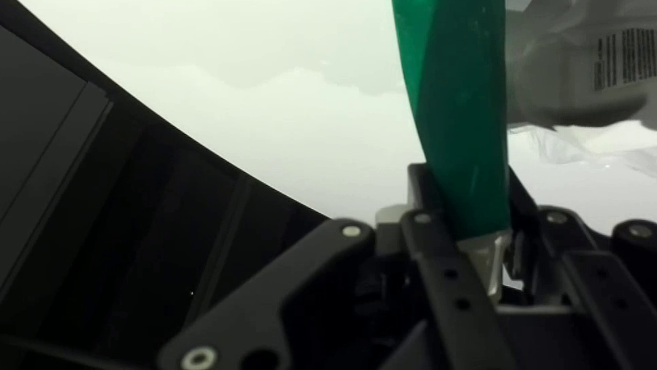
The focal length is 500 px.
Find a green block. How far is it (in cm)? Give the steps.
Pixel: (453, 64)
Endpoints: (405, 84), (504, 69)
Size in pixels = √((504 - 405)² + (84 - 69)²) = 100 px
Actual size ≈ 2.9 cm
Depth = focal length × actual size / size in pixels = 500 × 2.9 / 100 = 14.5 cm
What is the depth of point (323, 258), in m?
0.108
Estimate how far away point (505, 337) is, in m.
0.078
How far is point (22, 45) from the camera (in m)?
1.844
